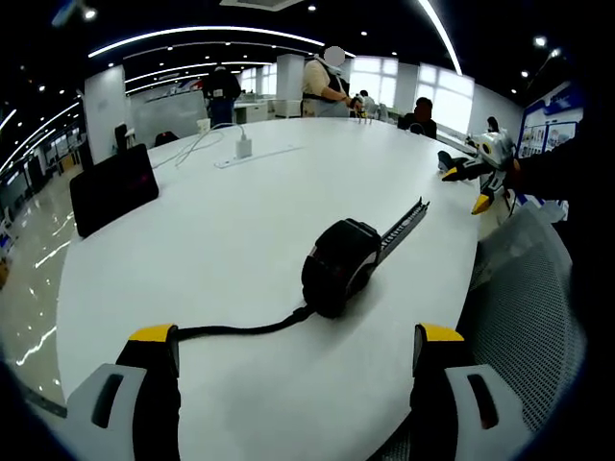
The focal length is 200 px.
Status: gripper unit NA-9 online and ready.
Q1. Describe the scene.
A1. A wide-angle view shows a large white table in a bright, open office-like room, with a dark tape measure lying on it in front of the gripper. A black screen-like object stands at the left, and another robotic gripper is visible at the right. Several people are in the background under strip lights.

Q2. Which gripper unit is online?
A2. NA-9

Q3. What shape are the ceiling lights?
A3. Long thin strips and small round spots

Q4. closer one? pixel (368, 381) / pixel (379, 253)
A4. pixel (368, 381)

